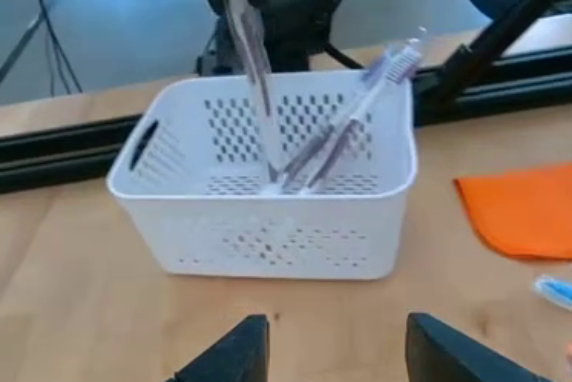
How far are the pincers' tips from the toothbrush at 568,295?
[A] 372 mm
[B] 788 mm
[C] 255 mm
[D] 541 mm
C
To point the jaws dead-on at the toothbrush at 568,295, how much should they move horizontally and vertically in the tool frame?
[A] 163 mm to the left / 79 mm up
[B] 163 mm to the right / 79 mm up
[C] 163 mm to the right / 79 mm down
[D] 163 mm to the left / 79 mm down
C
